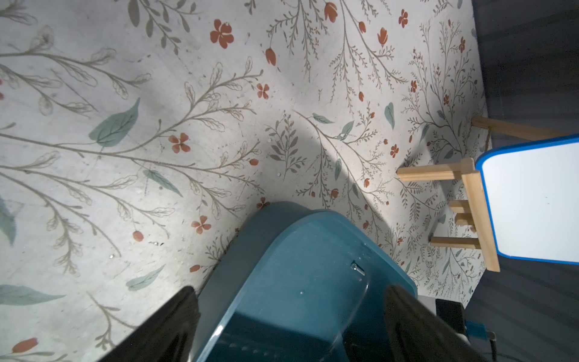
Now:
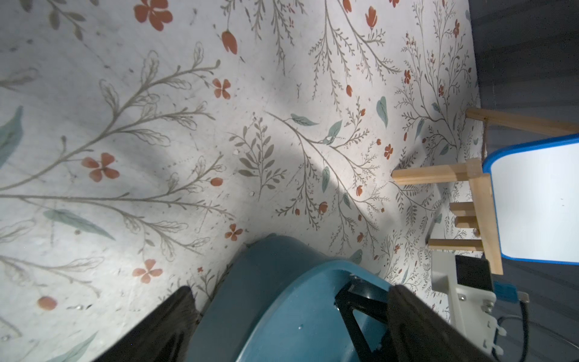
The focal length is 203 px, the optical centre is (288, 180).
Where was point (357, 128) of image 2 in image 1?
[367, 128]
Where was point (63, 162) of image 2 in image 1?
[157, 137]
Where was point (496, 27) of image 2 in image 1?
[502, 43]
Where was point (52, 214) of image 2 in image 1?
[148, 173]
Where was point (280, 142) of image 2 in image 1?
[303, 135]
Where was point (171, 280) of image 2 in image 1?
[216, 234]
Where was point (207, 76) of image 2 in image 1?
[253, 81]
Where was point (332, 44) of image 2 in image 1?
[348, 58]
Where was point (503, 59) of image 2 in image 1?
[509, 73]
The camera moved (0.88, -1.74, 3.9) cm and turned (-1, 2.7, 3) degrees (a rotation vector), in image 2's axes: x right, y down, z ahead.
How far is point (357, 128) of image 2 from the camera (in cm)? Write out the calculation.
In image 1: (367, 128)
Lens distortion: small
With the camera's turn undone = (367, 128) rotated by (1, -2.7, -3) degrees = (354, 121)
Disparity in y = 121 − 128 = -7 px, too small to triangulate
Estimated depth ≈ 20.4 cm
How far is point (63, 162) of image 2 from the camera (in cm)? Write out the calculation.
In image 1: (157, 137)
Lens distortion: small
With the camera's turn undone = (157, 137) rotated by (1, -2.7, -3) degrees = (140, 139)
Disparity in x = 140 − 63 = 77 px
Pixels from centre = 140 − 288 = -148 px
Depth = (focal length × move right − pixels from centre × move ahead) / disparity = (203 × 0.88 − (-148) × 3.9) / 77 = (178.64 − (-577.2)) / 77 = 755.84 / 77 = 9.8 cm
